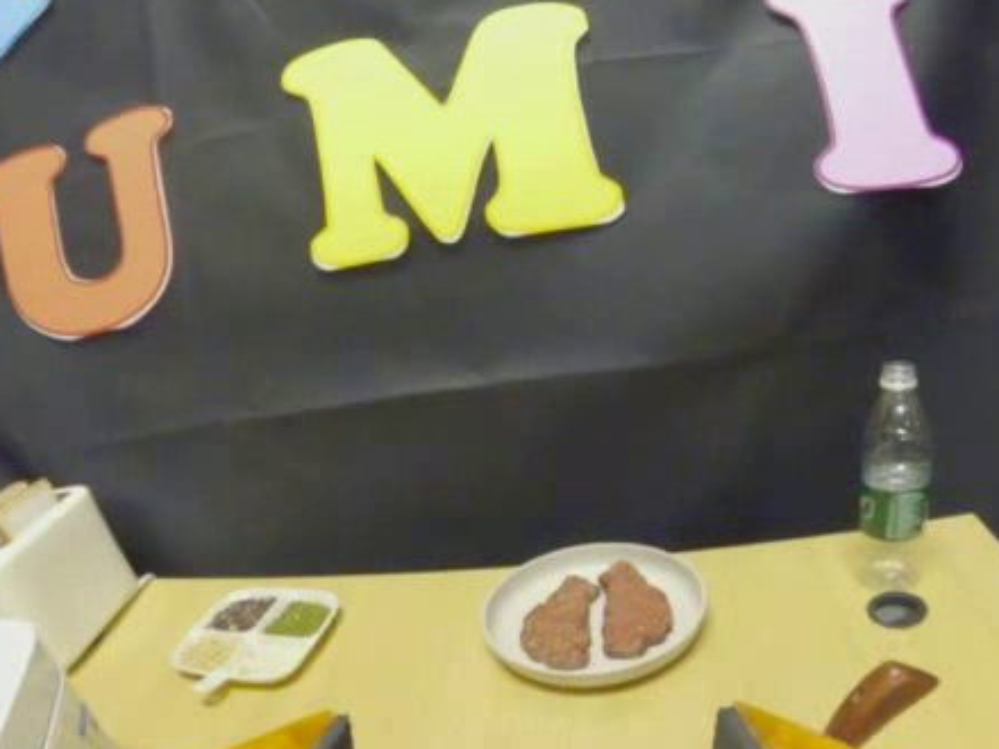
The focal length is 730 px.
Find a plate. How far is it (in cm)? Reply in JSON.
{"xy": [575, 559], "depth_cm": 71.0}
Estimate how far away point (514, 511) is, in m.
0.836
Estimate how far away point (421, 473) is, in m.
0.834
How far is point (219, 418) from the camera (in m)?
0.840
